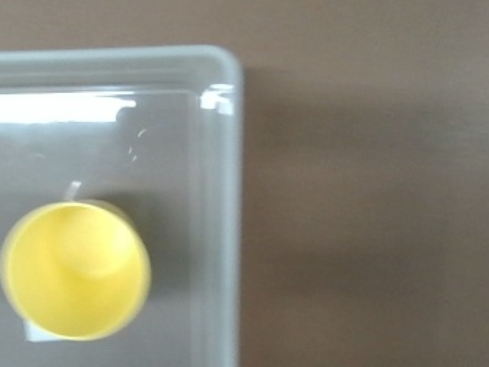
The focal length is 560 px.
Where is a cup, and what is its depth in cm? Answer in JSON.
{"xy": [74, 261], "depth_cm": 38.3}
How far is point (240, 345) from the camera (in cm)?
40.4
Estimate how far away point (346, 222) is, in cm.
38.1
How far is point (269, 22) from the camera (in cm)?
34.7
